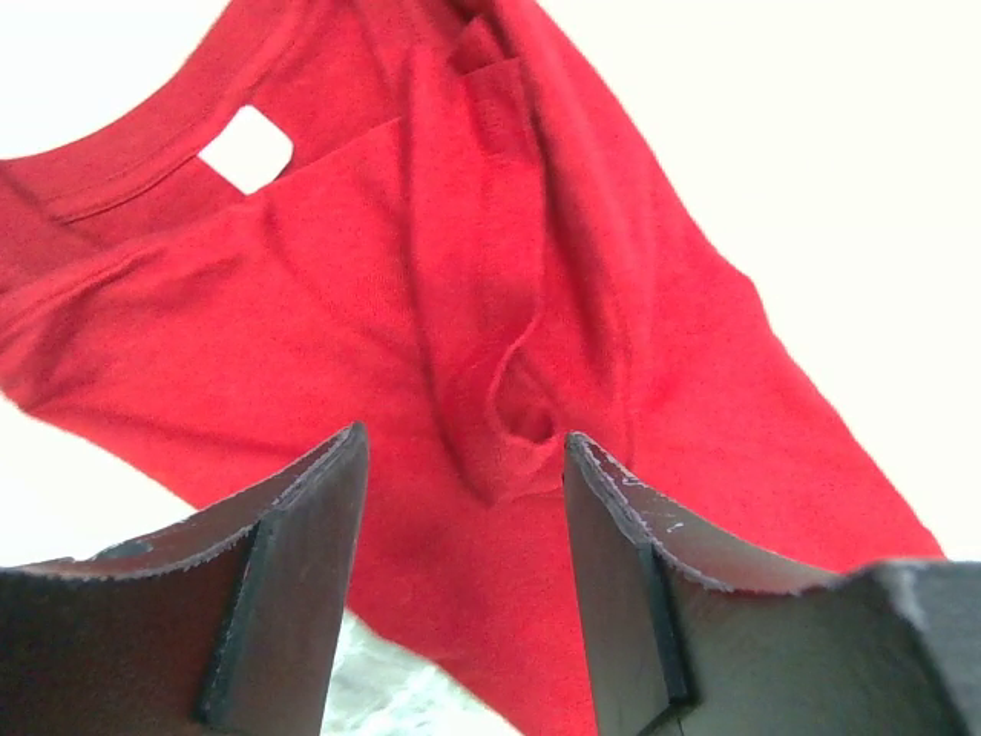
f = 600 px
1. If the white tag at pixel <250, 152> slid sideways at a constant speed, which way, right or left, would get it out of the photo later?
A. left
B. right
B.
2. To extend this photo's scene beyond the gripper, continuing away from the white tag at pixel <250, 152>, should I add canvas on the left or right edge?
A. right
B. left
A.
